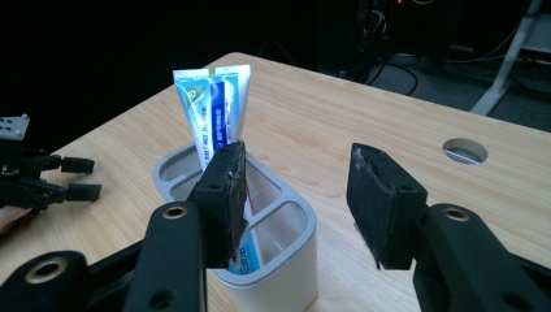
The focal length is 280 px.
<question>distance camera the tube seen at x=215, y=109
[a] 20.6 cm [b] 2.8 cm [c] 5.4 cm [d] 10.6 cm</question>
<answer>[a]</answer>
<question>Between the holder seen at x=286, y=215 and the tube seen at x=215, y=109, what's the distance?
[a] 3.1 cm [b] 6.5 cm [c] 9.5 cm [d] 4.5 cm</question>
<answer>[c]</answer>
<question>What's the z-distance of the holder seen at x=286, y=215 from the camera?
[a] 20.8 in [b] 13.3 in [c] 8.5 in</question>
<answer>[c]</answer>
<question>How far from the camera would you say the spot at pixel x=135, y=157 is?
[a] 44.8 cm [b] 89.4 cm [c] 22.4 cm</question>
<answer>[a]</answer>
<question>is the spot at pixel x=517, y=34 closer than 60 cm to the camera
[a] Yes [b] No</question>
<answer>[b]</answer>
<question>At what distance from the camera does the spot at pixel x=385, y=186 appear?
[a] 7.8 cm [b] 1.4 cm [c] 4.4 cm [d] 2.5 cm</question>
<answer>[a]</answer>
